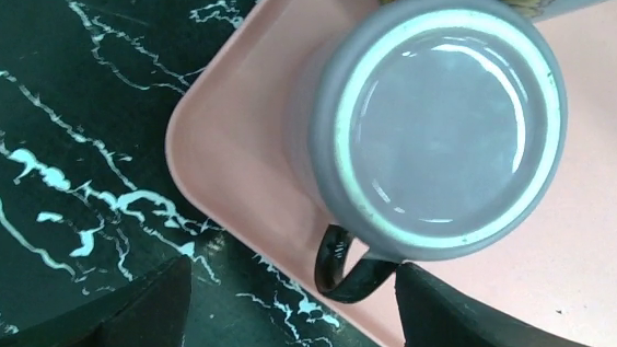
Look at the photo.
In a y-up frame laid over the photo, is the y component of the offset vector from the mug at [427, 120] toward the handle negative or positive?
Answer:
negative
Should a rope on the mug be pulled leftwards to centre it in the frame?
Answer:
yes
